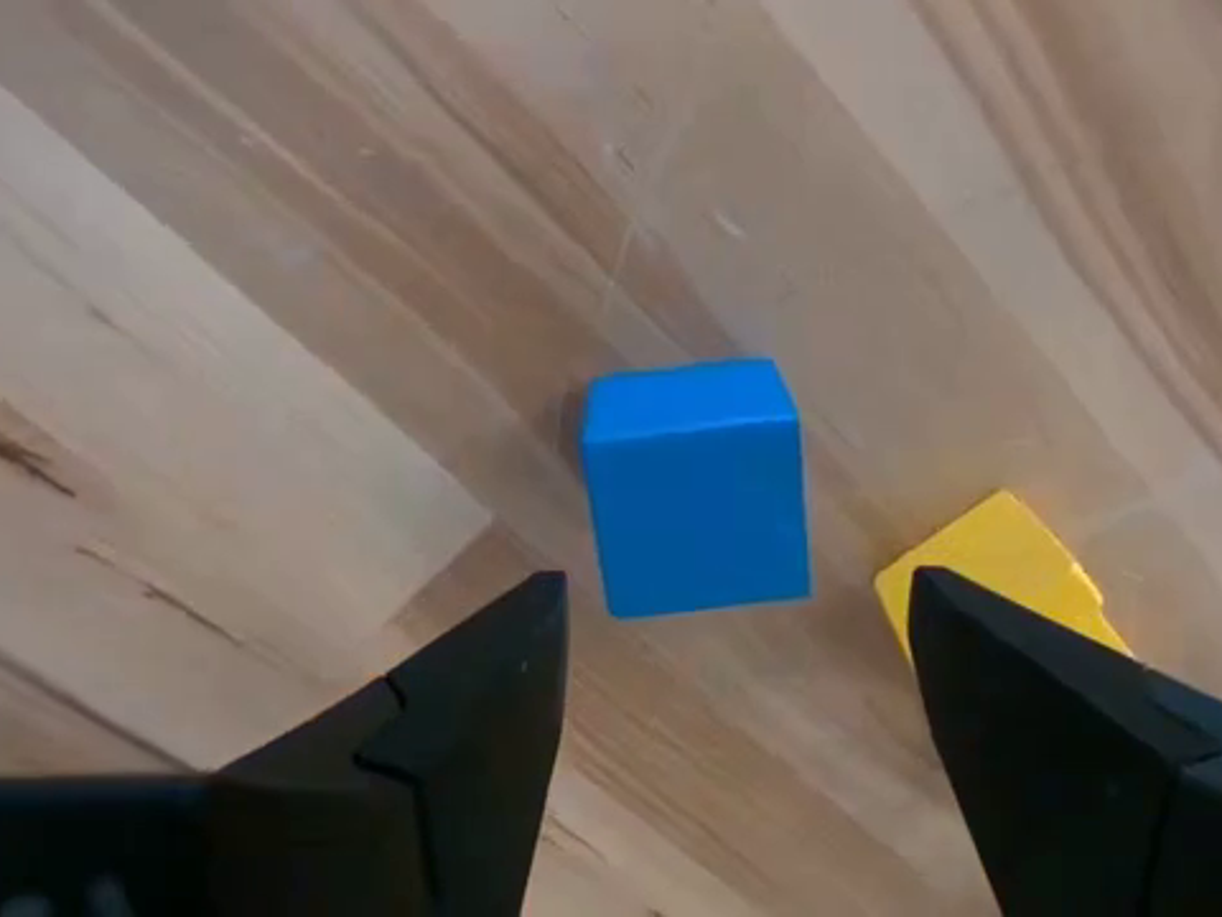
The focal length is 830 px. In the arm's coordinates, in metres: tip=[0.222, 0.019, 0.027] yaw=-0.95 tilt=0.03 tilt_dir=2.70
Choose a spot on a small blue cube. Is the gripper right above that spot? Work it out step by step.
Small blue cube: at (696, 485)
Spot straight below the gripper: (744, 557)
Gap right in the picture ≈ -0.007 m
Gap up in the picture ≈ 0.011 m
Picture right, in the arm's axes = (cos(yaw), sin(yaw)) = (cos(-0.95), sin(-0.95)) = (0.582, -0.813)
Picture up, in the arm's axes = (-sin(yaw), cos(yaw)) = (0.813, 0.582)
Move = gap right · picture right + gap up · picture up = -0.007 · (0.582, -0.813) + 0.011 · (0.813, 0.582) = (0.005, 0.012) m
New position = tip + move = (0.222, 0.019) + (0.005, 0.012) = (0.227, 0.031) m
Length of the move = √(0.005² + 0.012²) = 0.013 m
Lined up (within 0.02 m)? 0.013 < 0.02, so yes
